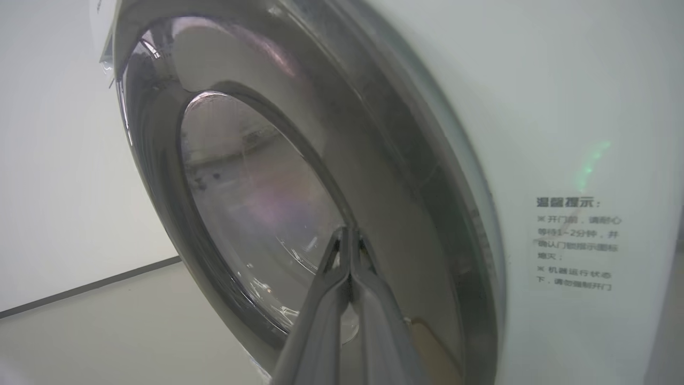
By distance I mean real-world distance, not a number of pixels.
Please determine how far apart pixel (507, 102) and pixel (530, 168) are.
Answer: ~2.9 cm
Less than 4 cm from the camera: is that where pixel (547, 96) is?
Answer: Nope
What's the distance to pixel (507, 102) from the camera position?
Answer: ~10.3 cm
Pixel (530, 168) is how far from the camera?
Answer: ~10.8 cm
